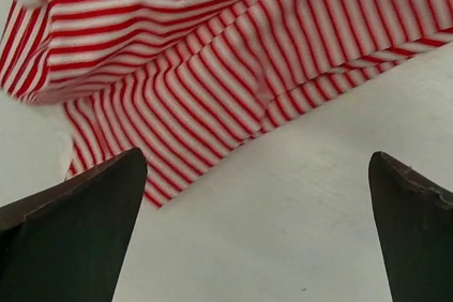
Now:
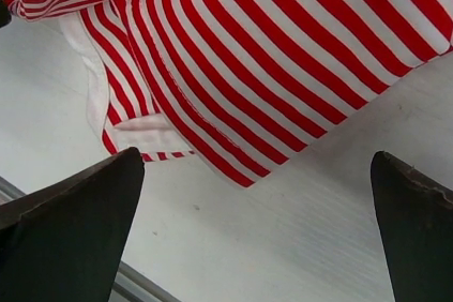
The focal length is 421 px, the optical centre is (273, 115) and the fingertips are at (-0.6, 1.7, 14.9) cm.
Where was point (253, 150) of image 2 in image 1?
[162, 184]
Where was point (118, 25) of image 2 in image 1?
[86, 113]
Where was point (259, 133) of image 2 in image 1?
[166, 173]
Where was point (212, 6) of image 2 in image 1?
[145, 106]
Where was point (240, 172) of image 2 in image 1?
[155, 197]
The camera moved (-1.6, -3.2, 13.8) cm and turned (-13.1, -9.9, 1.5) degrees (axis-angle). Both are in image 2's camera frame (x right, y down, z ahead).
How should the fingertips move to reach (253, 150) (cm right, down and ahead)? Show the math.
Match in image 1: (162, 184)
Lens distortion: small
Corrected for the turn = (162, 184) rotated by (13.1, 9.9, -1.5) degrees = (239, 88)
Parallax in y = 88 - 150 = -62 px
Pixels from centre = 88 - 115 = -27 px
Depth = (focal length * move down - pixels from centre * move ahead) / parallax = (421 * (-3.2) - (-27) * 13.8) / (-62) = (-1347.2 - (-372.6)) / (-62) = -974.6 / (-62) = 15.7 cm
Right of the camera = (x - centre x) * depth / focal length = (253 - 273) * 15.7 / 421 = -0.7 cm
Down from the camera = (y - centre y) * depth / focal length = (150 - 115) * 15.7 / 421 = 1.3 cm
Offset = (right, down, depth) - fingertips = (-0.7, 1.3, 15.7) - (-0.6, 1.7, 14.9) = (-0.1, -0.4, 0.8) cm
If I closed now, would that point be between the fingertips? maybe
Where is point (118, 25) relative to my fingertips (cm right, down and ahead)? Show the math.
Match in image 1: (86, 113)
Lens distortion: small
Corrected for the turn = (86, 113) rotated by (13.1, 9.9, -1.5) degrees = (163, 22)
Parallax in x = 163 - 118 = 45 px
Pixels from centre = 163 - 273 = -110 px
Depth = (focal length * move right - pixels from centre * move ahead) / parallax = (421 * (-1.6) - (-110) * 13.8) / 45 = (-673.6 - (-1518)) / 45 = 844.4 / 45 = 18.8 cm
Right of the camera = (x - centre x) * depth / focal length = (118 - 273) * 18.8 / 421 = -6.9 cm
Down from the camera = (y - centre y) * depth / focal length = (25 - 115) * 18.8 / 421 = -4.0 cm
Offset = (right, down, depth) - fingertips = (-6.9, -4.0, 18.8) - (-0.6, 1.7, 14.9) = (-6.3, -5.7, 3.9) cm
If I closed now, would that point be between the fingertips? no
